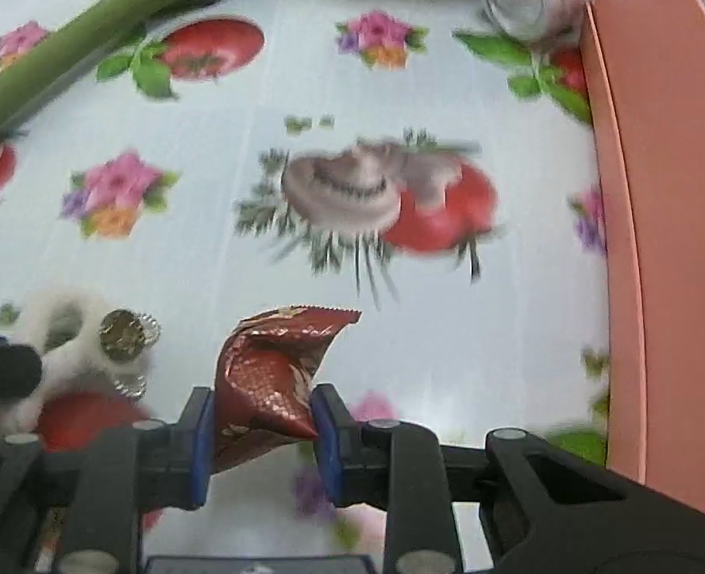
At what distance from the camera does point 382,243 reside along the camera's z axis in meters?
0.255

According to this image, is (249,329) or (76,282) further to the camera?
(76,282)

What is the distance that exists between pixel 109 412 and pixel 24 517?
0.465ft

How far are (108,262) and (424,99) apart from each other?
18.9cm

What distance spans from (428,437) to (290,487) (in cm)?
10.6

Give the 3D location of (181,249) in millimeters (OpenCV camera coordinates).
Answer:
(-76, -17, 249)

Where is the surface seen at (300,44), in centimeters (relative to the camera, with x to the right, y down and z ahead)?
(-2.8, -14.8, 33.0)

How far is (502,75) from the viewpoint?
1.068ft

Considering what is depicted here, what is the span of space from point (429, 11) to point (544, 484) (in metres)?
0.343

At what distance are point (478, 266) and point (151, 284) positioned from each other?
14.3 cm

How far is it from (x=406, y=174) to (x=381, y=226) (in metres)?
0.035

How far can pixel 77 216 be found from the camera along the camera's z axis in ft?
0.839

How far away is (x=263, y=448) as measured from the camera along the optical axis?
14.9 cm

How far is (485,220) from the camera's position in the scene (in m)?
0.264

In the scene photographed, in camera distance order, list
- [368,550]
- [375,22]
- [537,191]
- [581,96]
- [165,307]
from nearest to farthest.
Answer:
[368,550] → [165,307] → [537,191] → [581,96] → [375,22]

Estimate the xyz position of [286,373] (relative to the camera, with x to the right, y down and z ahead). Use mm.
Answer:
(-18, 24, 157)

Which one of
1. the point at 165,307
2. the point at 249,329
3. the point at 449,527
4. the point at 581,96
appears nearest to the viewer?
the point at 449,527

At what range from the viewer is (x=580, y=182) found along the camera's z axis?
28.0cm

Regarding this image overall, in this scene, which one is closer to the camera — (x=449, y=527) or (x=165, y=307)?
(x=449, y=527)

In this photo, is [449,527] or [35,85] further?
[35,85]

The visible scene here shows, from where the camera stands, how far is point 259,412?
0.145 m

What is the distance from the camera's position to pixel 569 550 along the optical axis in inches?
2.58

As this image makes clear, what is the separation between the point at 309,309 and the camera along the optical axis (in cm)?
16.7
